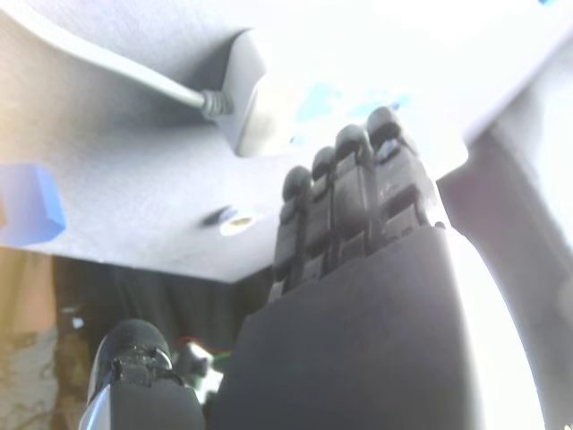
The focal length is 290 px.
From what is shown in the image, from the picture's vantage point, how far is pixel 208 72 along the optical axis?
163 mm

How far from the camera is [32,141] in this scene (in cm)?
14.6

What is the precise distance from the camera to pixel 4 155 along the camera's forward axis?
0.474 ft

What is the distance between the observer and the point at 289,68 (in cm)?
14.8

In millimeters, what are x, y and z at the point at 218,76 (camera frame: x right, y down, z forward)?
(-51, -87, 168)

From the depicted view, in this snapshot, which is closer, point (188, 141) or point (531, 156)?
point (188, 141)

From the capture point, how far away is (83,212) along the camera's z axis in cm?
21.7

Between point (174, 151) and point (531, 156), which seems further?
point (531, 156)

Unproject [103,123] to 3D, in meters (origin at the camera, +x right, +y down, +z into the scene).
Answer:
(-0.109, -0.057, 0.158)

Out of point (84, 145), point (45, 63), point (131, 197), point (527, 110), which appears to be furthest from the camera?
point (527, 110)

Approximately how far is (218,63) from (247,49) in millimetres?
22

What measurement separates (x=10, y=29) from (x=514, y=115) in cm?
69.1

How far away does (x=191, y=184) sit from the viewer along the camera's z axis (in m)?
0.256

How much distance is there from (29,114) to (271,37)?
122 millimetres

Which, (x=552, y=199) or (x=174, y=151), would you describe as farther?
(x=552, y=199)

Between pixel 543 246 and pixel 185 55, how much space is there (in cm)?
75.9

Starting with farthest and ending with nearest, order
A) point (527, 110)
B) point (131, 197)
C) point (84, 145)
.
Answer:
point (527, 110), point (131, 197), point (84, 145)

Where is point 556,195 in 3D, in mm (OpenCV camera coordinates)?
(521, -69, 607)

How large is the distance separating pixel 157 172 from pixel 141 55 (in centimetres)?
9.6

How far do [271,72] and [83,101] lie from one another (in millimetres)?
93

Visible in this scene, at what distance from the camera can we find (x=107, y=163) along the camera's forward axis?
18.6 cm

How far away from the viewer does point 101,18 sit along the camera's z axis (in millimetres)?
114

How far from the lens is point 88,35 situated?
0.116 m
